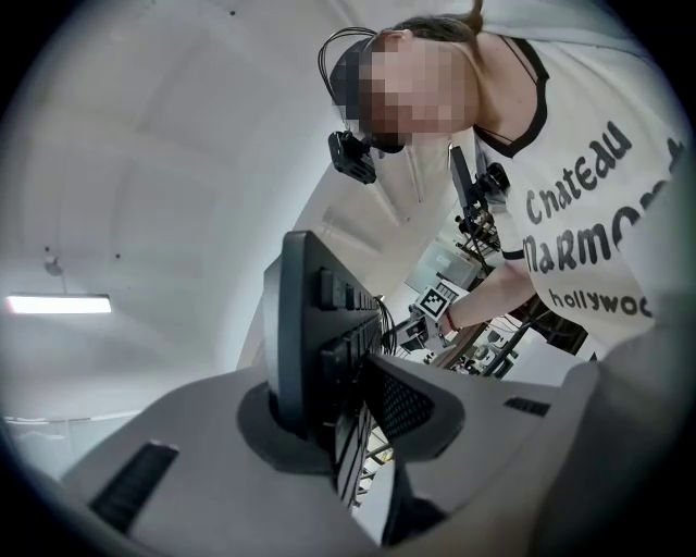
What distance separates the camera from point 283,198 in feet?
3.887

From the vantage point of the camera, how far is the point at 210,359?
6.846ft

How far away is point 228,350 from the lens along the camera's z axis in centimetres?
167.8

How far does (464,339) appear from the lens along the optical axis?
2.138ft

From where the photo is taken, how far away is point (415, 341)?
1.261 feet

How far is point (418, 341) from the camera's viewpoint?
0.376m

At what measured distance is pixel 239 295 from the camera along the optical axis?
153.5 cm

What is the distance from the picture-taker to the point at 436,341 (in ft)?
1.158

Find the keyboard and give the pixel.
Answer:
[310, 327]
